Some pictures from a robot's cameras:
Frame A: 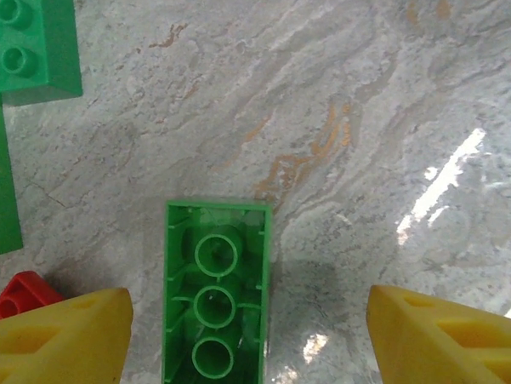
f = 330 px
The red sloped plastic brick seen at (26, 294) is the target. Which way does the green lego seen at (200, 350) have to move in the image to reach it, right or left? left
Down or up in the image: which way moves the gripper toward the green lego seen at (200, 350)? down
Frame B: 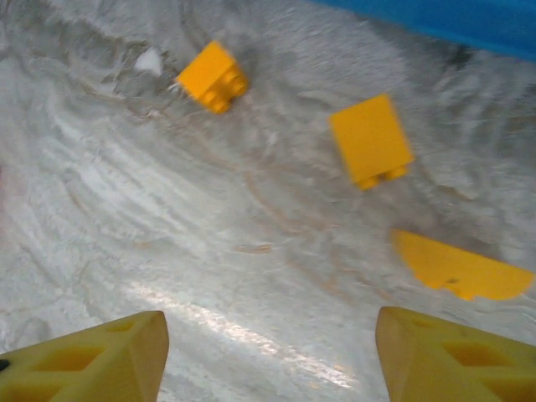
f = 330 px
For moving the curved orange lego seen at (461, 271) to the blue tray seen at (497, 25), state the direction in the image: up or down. up
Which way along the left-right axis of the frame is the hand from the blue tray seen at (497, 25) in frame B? left
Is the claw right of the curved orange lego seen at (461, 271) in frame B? no
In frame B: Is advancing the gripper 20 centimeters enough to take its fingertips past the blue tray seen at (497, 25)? yes
